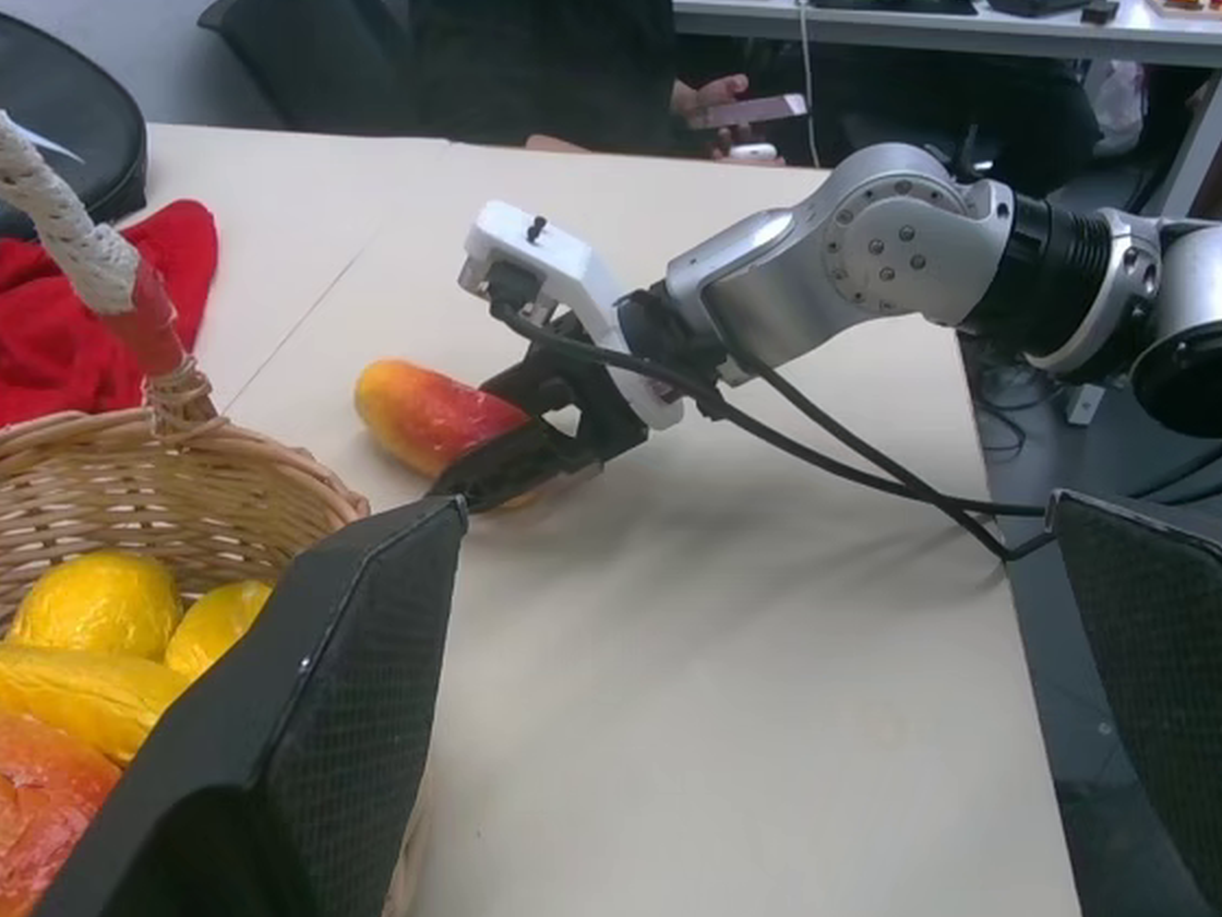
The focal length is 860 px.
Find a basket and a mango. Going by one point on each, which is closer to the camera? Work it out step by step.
Basket: pixel (160, 479), depth ≈ 30.2 cm
Mango: pixel (426, 418), depth ≈ 39.7 cm
Compare the depths: 30.2 < 39.7
Closer: basket
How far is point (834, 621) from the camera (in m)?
0.352
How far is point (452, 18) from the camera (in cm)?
91.9
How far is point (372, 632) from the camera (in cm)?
7.2
